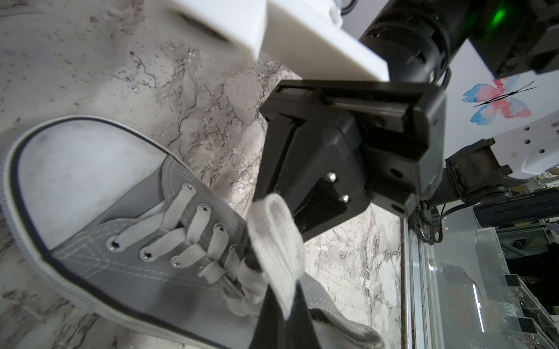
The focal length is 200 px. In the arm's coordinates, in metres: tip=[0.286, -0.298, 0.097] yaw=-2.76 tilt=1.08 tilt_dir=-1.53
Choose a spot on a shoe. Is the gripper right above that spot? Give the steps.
Shoe: at (129, 235)
Spot straight below the gripper: (225, 291)
Error right in the picture ≈ -0.070 m
Error up in the picture ≈ 0.023 m
Picture right, in the arm's axes = (cos(yaw), sin(yaw)) = (cos(-2.76), sin(-2.76)) = (-0.928, -0.372)
Picture up, in the arm's axes = (-sin(yaw), cos(yaw)) = (0.372, -0.928)
Move = error right × picture right + error up × picture up = -0.070 × (-0.928, -0.372) + 0.023 × (0.372, -0.928) = (0.074, 0.005) m
Goal = tip + move = (0.286, -0.298) + (0.074, 0.005) = (0.360, -0.293) m
Distance to move = √(0.074² + 0.005²) = 0.074 m
Lined up (within 0.02 m)? 0.074 ≥ 0.02, so no
